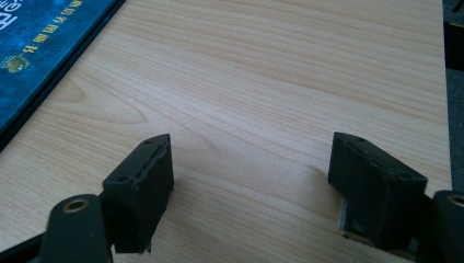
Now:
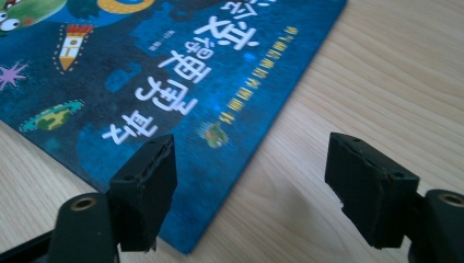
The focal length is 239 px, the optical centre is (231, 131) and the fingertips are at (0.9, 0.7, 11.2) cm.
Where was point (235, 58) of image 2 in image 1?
[44, 5]
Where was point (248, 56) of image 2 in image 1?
[58, 1]
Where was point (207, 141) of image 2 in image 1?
[7, 69]
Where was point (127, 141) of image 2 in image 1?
out of view
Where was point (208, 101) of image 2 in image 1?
[12, 40]
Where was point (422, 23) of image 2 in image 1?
out of view
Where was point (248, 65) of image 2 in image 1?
[57, 7]
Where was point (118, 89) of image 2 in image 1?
out of view
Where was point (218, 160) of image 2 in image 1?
[17, 80]
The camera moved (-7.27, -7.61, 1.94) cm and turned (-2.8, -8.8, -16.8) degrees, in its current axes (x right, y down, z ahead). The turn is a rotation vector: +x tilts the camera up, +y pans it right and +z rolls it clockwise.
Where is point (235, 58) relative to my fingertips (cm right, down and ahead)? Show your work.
Same point in image 1: (44, 5)
Lens distortion: small
With the camera's turn undone = (44, 5) rotated by (2.8, 8.8, 16.8) degrees = (134, -39)
Parallax in x = 134 - 235 = -101 px
Pixels from centre = 134 - 231 = -97 px
Depth = (focal length · move right - pixels from centre · move ahead) / parallax = (239 · (-7.27) - (-97) · 1.94) / (-101) = (-1737.53 - (-188.18)) / (-101) = -1549.35 / (-101) = 15.3 cm
Right of the camera = (x - centre x) · depth / focal length = (235 - 231) · 15.3 / 239 = 0.3 cm
Down from the camera = (y - centre y) · depth / focal length = (58 - 131) · 15.3 / 239 = -4.7 cm
From the fingertips = (right, down, depth) - fingertips = (0.3, -4.7, 15.3) - (0.9, 0.7, 11.2) = (-0.6, -5.4, 4.1) cm
Would the fingertips close on that exact spot? no
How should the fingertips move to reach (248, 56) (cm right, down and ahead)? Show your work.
Same point in image 1: (58, 1)
Lens distortion: small
With the camera's turn undone = (58, 1) rotated by (2.8, 8.8, 16.8) degrees = (147, -41)
Parallax in x = 147 - 248 = -101 px
Pixels from centre = 147 - 231 = -84 px
Depth = (focal length · move right - pixels from centre · move ahead) / parallax = (239 · (-7.27) - (-84) · 1.94) / (-101) = (-1737.53 - (-162.96)) / (-101) = -1574.57 / (-101) = 15.6 cm
Right of the camera = (x - centre x) · depth / focal length = (248 - 231) · 15.6 / 239 = 1.1 cm
Down from the camera = (y - centre y) · depth / focal length = (56 - 131) · 15.6 / 239 = -4.9 cm
From the fingertips = (right, down, depth) - fingertips = (1.1, -4.9, 15.6) - (0.9, 0.7, 11.2) = (0.2, -5.6, 4.4) cm
Would the fingertips close on that exact spot? no
